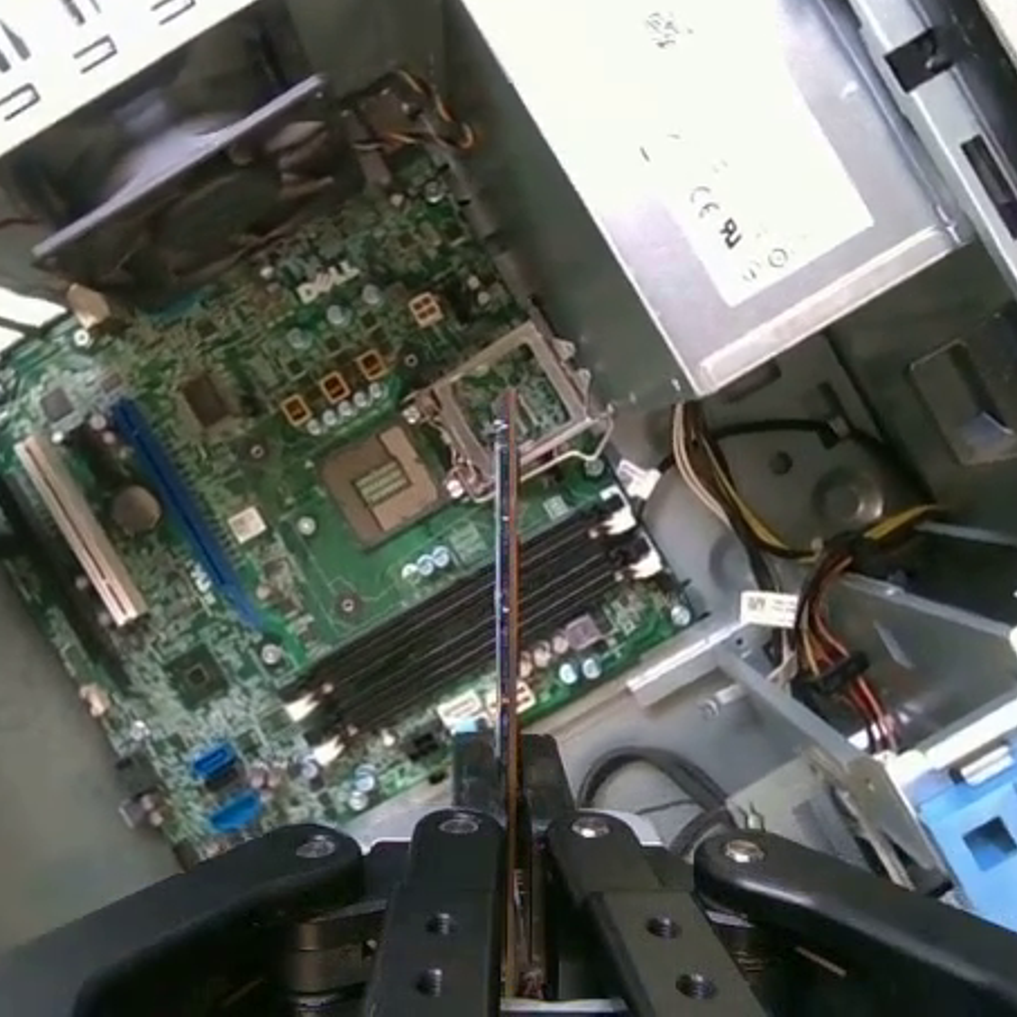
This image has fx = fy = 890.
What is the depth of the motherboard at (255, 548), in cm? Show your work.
True size ≈ 24.9 cm
Opposite edges: (59, 651), (585, 378)
Size in the image = √((585 − 59)² + (651 − 378)²) = 593 px
Distance = focal length × true size ÷ size in the image = 890 × 24.9 ÷ 593 = 37.4 cm
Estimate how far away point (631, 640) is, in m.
0.37
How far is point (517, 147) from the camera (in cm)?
25.7
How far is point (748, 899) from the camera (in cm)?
9.8
